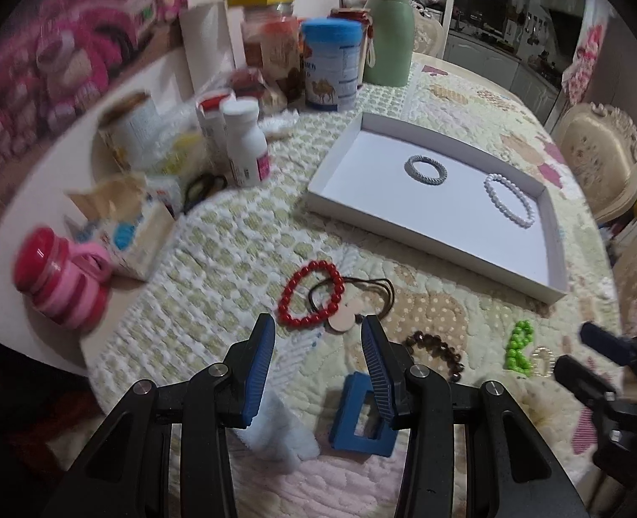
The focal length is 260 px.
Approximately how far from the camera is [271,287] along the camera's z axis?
0.249m

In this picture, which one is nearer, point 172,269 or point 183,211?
point 172,269

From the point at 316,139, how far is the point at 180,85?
27.9 centimetres

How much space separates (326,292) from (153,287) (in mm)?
192

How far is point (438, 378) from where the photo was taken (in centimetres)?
7.2

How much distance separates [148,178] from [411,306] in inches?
13.60

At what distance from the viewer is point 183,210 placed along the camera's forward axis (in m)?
0.299

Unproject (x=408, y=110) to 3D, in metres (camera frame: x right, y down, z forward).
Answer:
(0.181, -0.296, 0.436)

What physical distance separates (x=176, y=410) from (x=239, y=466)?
164 mm

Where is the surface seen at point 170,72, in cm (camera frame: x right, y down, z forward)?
(-25.3, -32.1, 30.7)

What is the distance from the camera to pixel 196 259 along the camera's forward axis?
0.263m

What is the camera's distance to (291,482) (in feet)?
0.513

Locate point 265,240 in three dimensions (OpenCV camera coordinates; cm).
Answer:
(-5.7, -2.0, 27.6)

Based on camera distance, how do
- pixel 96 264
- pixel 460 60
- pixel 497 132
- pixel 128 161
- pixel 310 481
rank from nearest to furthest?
pixel 310 481 → pixel 96 264 → pixel 128 161 → pixel 497 132 → pixel 460 60

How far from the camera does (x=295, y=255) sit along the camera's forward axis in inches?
10.55

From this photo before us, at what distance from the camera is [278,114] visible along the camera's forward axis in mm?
382

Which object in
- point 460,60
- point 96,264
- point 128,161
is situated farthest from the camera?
point 460,60

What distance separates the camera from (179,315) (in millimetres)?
233

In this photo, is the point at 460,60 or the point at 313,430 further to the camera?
the point at 460,60

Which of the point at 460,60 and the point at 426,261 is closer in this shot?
the point at 426,261

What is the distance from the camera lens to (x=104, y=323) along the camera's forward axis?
227mm

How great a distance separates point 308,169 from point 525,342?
0.344 m

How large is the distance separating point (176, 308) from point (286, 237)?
140 millimetres
